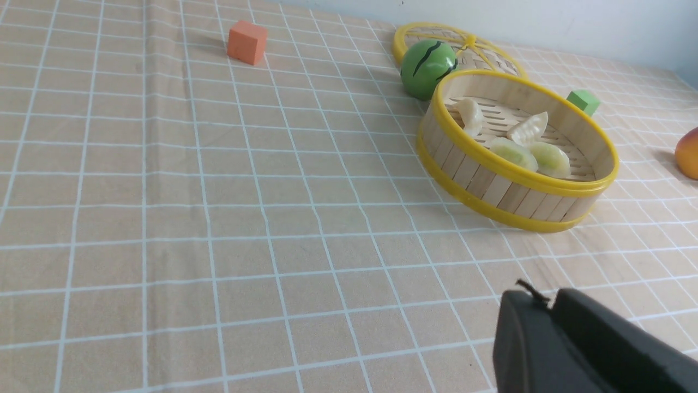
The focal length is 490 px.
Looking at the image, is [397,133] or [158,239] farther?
[397,133]

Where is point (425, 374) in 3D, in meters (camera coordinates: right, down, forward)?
(0.055, 0.130, 0.374)

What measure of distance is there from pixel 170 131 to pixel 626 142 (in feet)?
2.290

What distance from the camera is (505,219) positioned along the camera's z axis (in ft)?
1.717

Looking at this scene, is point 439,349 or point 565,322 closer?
point 565,322

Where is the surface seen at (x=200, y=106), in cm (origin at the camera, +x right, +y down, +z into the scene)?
(-16.3, -10.4, 53.0)

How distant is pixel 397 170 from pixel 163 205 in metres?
0.255

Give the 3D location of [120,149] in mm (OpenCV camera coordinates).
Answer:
(-210, -48, 449)

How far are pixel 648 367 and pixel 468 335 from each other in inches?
13.60

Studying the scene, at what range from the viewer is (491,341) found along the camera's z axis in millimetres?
418

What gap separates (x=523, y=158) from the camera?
0.518m

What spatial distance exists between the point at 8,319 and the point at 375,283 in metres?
0.262

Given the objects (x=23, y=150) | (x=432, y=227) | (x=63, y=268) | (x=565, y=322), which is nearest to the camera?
(x=565, y=322)

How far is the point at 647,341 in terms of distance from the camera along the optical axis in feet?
0.294

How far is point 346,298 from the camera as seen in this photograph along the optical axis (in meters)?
0.402

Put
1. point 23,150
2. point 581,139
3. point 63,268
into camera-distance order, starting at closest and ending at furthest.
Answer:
point 63,268 → point 23,150 → point 581,139

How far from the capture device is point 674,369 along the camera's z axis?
0.265 feet

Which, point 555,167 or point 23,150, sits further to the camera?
point 555,167

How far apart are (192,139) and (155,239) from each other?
13.5cm

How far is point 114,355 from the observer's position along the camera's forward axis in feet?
1.030

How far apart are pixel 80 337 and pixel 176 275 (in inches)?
2.97

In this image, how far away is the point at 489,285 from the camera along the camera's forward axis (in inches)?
18.36

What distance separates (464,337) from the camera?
41.2 cm
